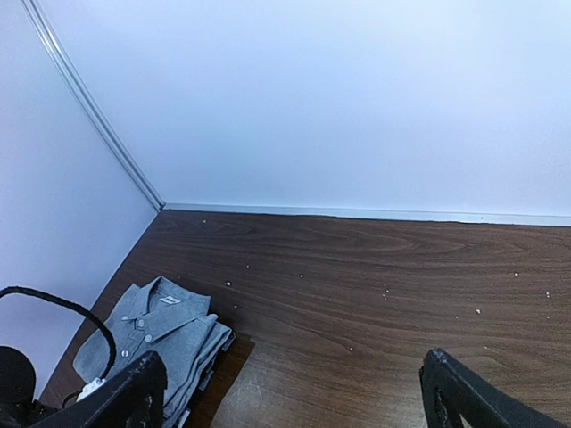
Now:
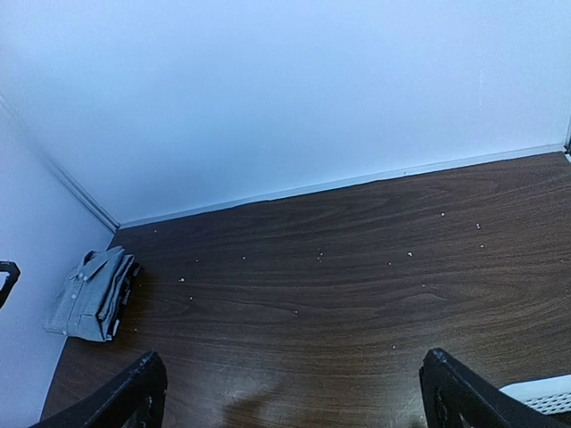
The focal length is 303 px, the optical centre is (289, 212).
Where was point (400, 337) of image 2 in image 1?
hidden
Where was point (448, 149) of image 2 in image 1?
[530, 203]
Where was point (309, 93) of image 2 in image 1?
[408, 116]
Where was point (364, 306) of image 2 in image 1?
[423, 357]
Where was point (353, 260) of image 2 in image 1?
[420, 306]
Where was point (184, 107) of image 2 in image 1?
[265, 100]
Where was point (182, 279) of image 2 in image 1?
[228, 283]
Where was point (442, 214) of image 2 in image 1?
[516, 274]
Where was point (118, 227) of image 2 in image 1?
[162, 206]
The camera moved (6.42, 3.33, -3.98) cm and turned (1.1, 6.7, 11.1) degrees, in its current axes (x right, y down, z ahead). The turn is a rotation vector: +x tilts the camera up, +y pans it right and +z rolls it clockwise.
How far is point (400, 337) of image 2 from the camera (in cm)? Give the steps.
In image 1: hidden, so can't triangulate
Depth ≈ 33.5 cm
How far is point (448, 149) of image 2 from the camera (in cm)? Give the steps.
In image 1: (530, 203)
Lens distortion: too large to triangulate
Depth ≈ 48.5 cm
